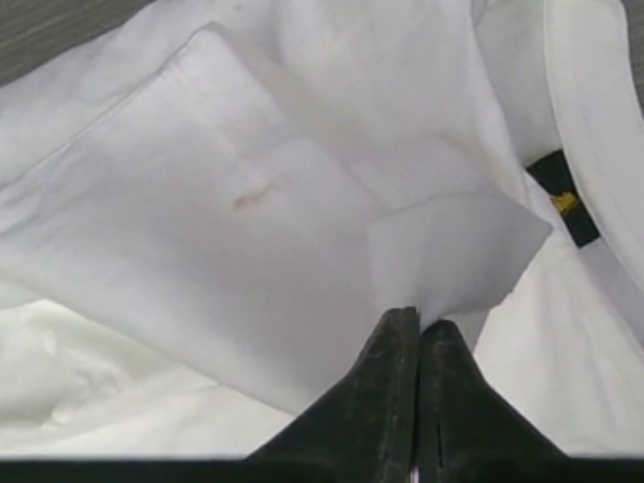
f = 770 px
Question: How far is point column 40, row 409 from where the picture was taken? Round it.
Answer: approx. 37 cm

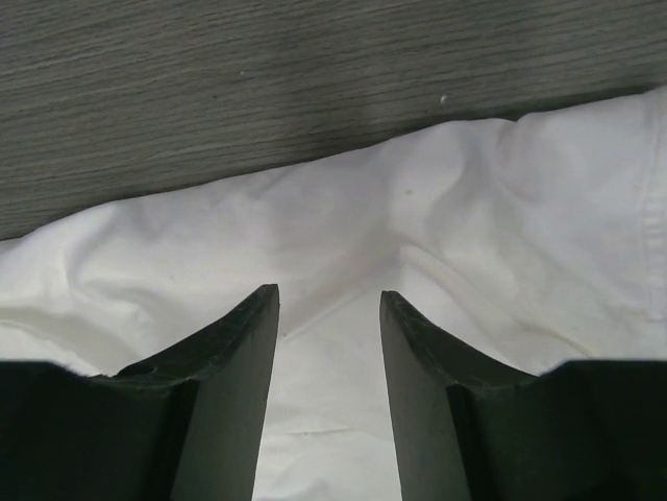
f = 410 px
Question: How far is point column 352, row 141 from where the picture was taken? Round it.
Answer: approx. 19 cm

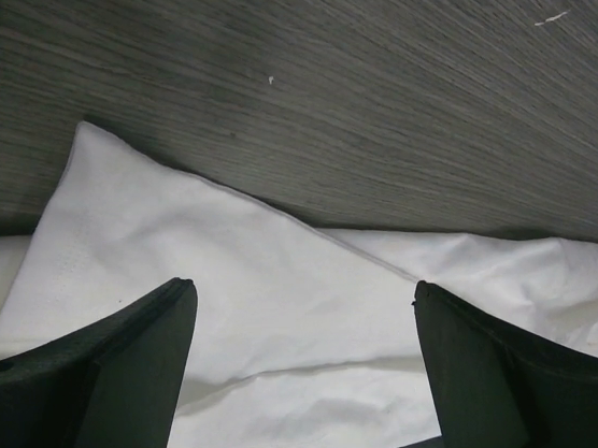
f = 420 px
Question: How far is point column 175, row 73 from where the picture was taken? Round it.
Answer: approx. 17 cm

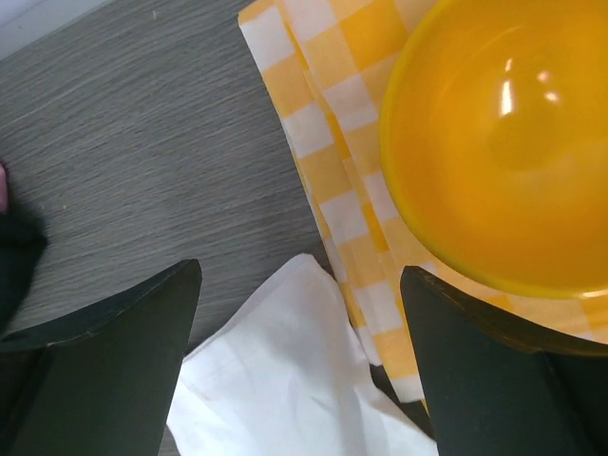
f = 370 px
Question: How far is point column 482, row 56 from where the picture was taken? Round it.
Answer: approx. 14 cm

